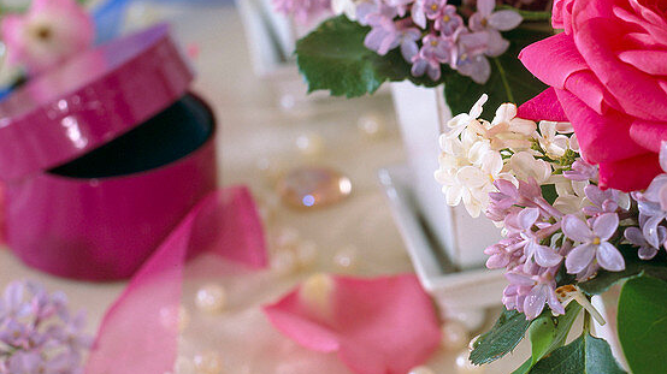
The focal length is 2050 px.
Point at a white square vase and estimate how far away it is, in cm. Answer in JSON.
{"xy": [425, 190], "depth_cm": 58.6}
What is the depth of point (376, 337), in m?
0.56
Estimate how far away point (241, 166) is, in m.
0.65
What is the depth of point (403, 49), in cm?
51.2
